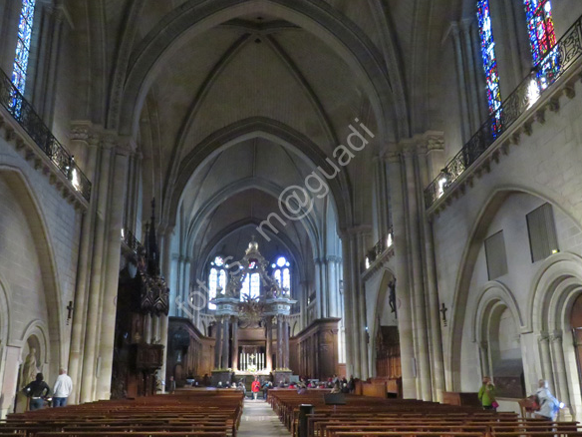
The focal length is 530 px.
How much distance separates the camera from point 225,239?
1690 inches

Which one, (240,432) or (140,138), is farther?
(140,138)

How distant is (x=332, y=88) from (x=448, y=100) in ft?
25.7

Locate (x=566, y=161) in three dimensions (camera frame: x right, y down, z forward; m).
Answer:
(4.47, -0.93, 8.74)

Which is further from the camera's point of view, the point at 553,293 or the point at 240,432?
the point at 240,432

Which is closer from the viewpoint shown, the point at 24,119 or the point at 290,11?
the point at 24,119

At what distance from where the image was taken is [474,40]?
47.5 ft

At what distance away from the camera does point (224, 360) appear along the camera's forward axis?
34.9 meters

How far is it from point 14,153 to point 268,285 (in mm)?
28612

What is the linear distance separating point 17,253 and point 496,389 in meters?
10.8

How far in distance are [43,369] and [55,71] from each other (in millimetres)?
7257

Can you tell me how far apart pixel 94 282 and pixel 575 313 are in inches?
439

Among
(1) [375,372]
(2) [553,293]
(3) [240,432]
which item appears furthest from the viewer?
(1) [375,372]

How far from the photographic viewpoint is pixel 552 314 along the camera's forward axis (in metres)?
9.73

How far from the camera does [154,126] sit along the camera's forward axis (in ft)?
75.1

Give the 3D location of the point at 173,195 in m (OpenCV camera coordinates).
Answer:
(-5.56, -1.11, 25.01)

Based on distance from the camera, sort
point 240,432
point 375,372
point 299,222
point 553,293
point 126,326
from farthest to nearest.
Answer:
point 299,222
point 375,372
point 126,326
point 240,432
point 553,293

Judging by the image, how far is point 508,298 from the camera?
1124 cm

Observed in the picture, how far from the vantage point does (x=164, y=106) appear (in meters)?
22.9

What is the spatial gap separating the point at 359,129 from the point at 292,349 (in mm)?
22362

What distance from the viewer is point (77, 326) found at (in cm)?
1321

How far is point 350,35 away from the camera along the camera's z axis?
17.8 m

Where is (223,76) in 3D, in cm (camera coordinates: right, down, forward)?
(-302, -636, 2384)
